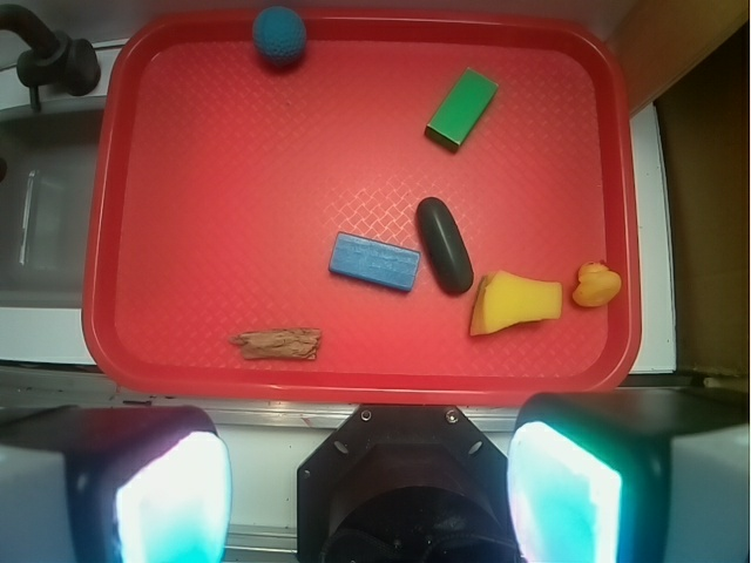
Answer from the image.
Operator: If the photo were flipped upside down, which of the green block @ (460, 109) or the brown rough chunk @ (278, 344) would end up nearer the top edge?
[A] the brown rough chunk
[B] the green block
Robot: A
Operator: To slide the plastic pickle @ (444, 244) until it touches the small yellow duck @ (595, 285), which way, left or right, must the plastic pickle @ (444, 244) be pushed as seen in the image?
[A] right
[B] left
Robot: A
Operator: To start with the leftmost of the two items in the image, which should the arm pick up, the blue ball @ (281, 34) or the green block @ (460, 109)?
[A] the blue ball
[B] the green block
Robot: A
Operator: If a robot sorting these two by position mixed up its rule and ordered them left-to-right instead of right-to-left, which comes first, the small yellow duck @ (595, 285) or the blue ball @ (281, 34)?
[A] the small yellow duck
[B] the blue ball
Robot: B
